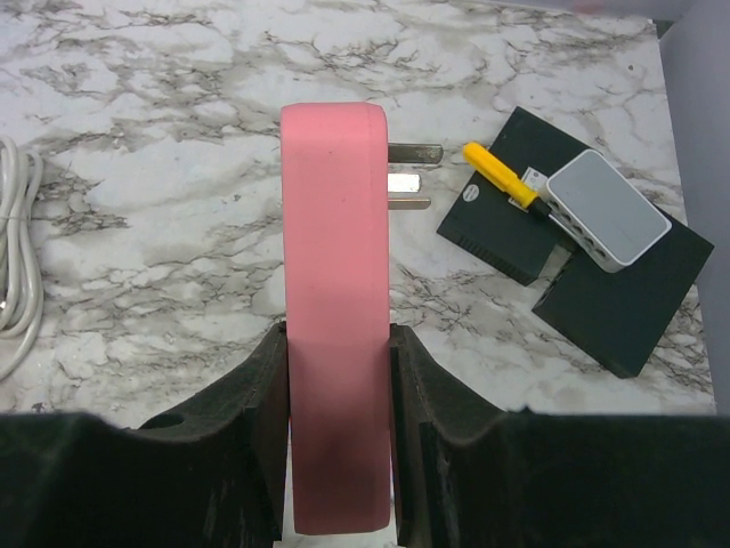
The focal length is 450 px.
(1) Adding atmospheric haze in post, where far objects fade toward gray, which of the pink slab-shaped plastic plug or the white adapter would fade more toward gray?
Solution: the white adapter
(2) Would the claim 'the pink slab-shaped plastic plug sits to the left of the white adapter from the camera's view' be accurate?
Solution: yes
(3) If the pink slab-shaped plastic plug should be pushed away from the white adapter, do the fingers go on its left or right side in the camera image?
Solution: right
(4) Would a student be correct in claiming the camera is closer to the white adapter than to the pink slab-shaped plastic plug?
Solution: no
